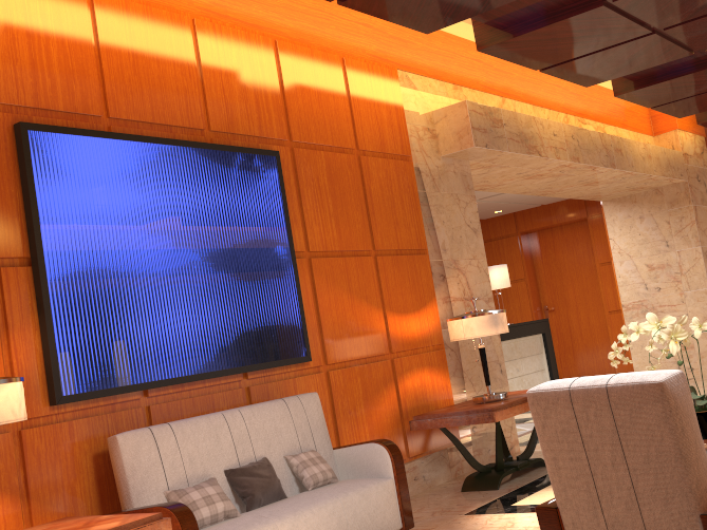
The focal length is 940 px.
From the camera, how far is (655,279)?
13406mm

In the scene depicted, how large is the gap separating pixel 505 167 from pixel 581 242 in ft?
22.3

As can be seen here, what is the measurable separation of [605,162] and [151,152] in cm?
656

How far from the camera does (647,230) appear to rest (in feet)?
44.1

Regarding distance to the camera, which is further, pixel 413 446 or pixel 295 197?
pixel 413 446

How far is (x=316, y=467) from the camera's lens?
18.1 ft

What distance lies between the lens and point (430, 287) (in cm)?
776

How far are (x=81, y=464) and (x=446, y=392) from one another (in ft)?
11.7

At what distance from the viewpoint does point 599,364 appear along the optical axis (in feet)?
51.5

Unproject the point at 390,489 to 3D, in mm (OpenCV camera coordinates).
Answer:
(221, 1337, 5588)

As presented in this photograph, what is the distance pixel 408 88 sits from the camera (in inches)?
321

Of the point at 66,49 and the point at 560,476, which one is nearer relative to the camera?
the point at 560,476

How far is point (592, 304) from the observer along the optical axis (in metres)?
15.8

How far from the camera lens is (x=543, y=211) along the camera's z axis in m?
15.8

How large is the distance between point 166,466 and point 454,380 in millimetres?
3515

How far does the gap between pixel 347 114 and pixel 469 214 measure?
74.6 inches

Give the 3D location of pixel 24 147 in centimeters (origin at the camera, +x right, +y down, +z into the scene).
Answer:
(-167, -60, 482)

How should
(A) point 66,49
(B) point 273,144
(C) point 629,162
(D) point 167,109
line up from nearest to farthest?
1. (A) point 66,49
2. (D) point 167,109
3. (B) point 273,144
4. (C) point 629,162

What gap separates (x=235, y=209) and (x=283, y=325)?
823mm

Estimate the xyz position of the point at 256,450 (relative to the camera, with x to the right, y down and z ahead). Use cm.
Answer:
(-55, 106, 538)

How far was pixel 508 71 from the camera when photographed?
982cm

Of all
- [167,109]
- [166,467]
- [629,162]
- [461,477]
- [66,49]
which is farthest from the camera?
[629,162]

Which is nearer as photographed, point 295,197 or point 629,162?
point 295,197
